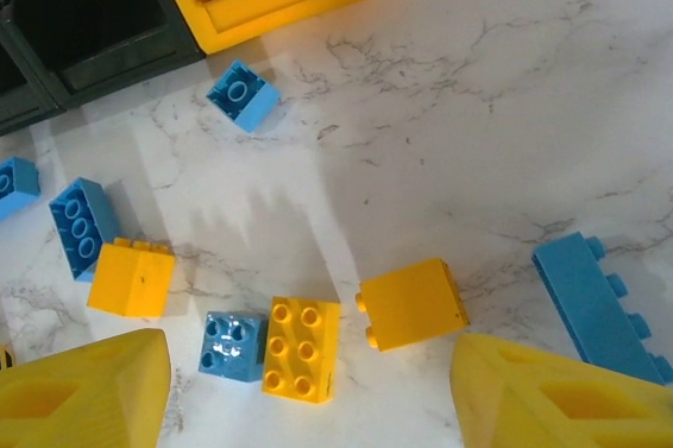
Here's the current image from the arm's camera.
How long is a straight line from the fingertips to the yellow-orange bin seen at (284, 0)?
Answer: About 22.4 cm
left/right distance from the fingertips to the small blue brick seen at (231, 345)
Answer: 4.2 cm left
What's the lateral misalignment of the long blue brick seen at (599, 303) relative to the jaws?
Answer: 11.0 cm right
Where does the yellow six-stud brick seen at (302, 348) sit laterally compared with the fingertips?
Answer: 0.4 cm left
